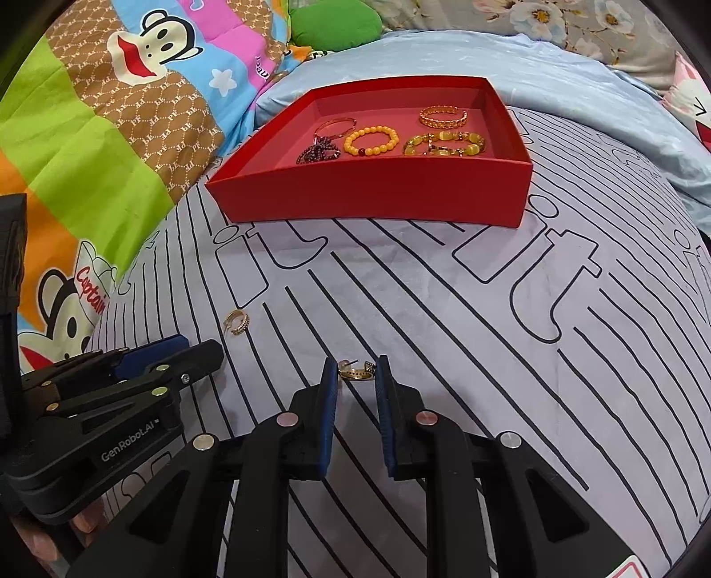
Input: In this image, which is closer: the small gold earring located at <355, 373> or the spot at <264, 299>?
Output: The small gold earring located at <355, 373> is in front.
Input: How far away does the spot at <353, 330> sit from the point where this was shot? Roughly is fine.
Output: I'd say 15 centimeters.
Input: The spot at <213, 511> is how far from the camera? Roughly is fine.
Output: 5 centimeters.
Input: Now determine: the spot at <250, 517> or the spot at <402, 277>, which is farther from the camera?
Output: It's the spot at <402, 277>.
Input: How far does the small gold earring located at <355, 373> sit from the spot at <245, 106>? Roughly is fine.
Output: It's about 51 centimeters.
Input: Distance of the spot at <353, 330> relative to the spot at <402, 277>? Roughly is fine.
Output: ~4 centimeters
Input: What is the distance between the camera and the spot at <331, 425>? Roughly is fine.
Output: Roughly 8 centimeters.
